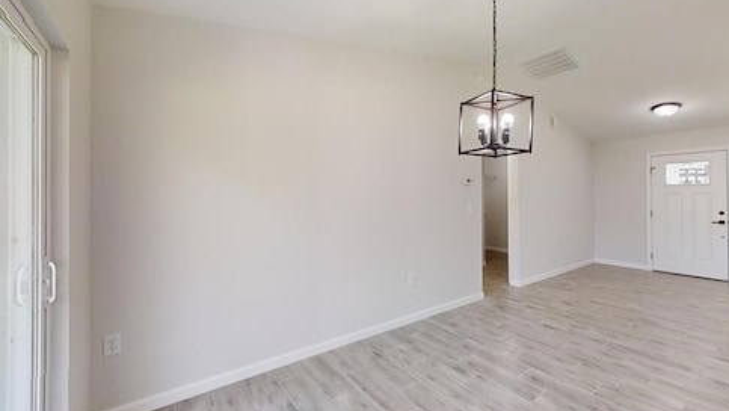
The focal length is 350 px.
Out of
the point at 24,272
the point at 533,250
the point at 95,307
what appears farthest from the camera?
the point at 533,250

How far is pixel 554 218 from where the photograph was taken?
5.22 meters

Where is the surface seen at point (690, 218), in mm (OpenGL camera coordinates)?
(4981, -189, -4994)

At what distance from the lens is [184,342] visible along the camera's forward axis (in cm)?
240

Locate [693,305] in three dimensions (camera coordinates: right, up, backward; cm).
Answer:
(375, -113, -376)

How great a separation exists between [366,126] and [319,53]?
712mm

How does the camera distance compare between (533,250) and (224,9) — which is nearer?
(224,9)

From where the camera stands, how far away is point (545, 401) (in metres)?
2.19

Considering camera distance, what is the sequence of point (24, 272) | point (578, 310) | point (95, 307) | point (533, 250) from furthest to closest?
point (533, 250)
point (578, 310)
point (95, 307)
point (24, 272)

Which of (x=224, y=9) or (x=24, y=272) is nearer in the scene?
(x=24, y=272)

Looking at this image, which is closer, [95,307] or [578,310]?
[95,307]

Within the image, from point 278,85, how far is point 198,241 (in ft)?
4.13

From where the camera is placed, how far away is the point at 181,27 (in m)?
2.32

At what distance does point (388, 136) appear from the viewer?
3.26 metres

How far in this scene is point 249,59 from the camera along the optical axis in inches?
99.8

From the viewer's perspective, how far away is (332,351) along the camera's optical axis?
9.67ft

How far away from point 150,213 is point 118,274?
390 mm

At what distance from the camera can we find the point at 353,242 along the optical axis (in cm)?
309

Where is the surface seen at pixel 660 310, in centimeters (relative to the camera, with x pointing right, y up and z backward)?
(326, -114, -366)

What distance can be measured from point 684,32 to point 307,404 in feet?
13.8

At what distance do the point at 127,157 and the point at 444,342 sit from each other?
2.76m

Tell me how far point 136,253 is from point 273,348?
117 cm

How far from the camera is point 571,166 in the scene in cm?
550
